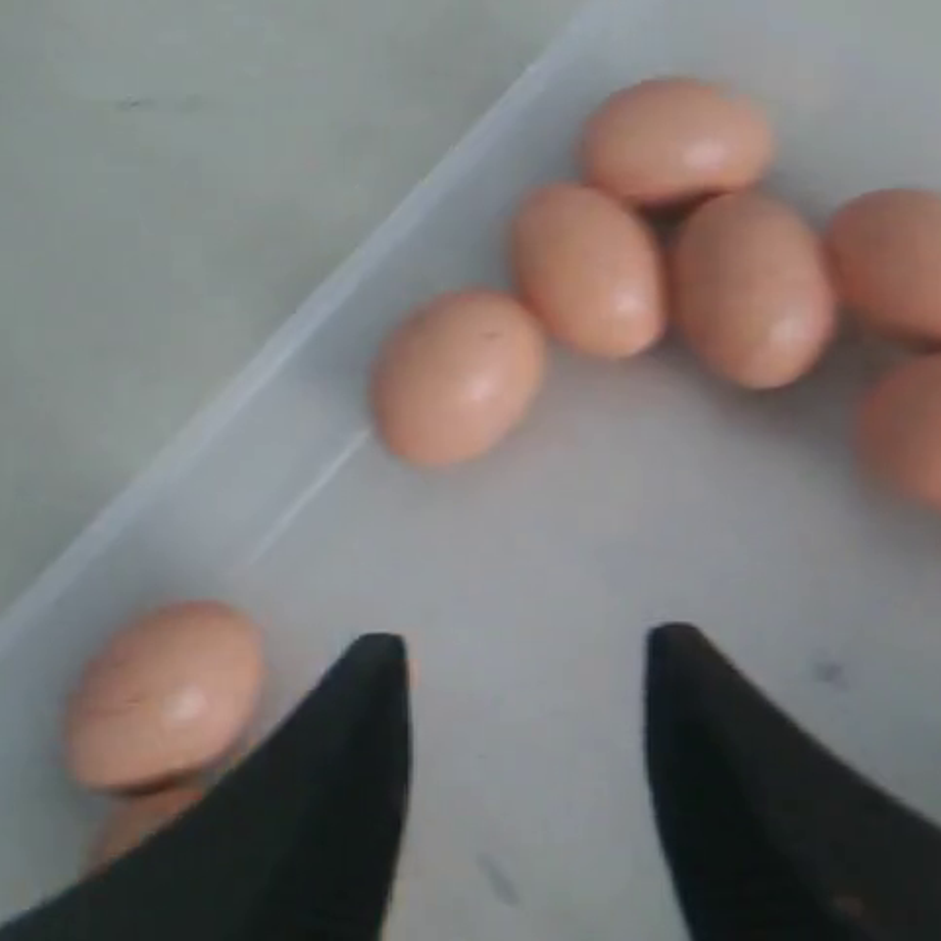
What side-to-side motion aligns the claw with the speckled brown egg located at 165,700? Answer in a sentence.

Seen from the wrist camera, the speckled brown egg located at 165,700 is offset from the fingertips by 8.7 cm to the left.

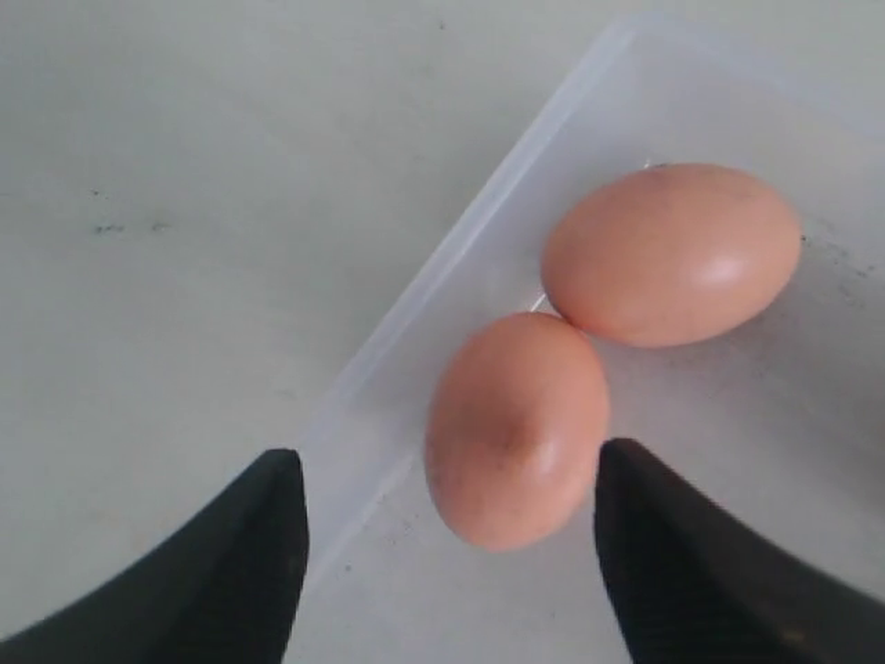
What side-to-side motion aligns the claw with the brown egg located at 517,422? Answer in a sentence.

Seen from the wrist camera, the brown egg located at 517,422 is offset from the fingertips by 1.5 cm to the right.

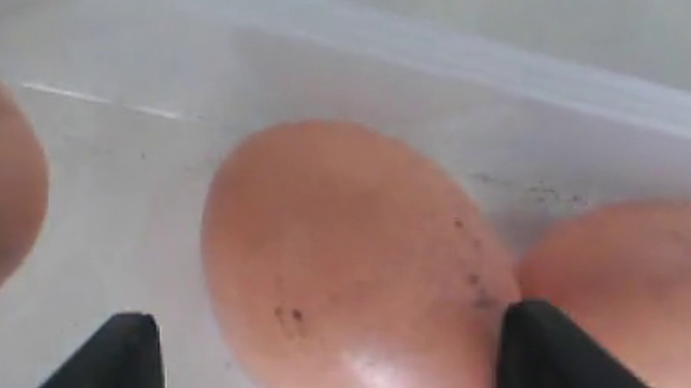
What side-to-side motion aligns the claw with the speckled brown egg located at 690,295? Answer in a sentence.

Seen from the wrist camera, the speckled brown egg located at 690,295 is offset from the fingertips by 5.6 cm to the right.

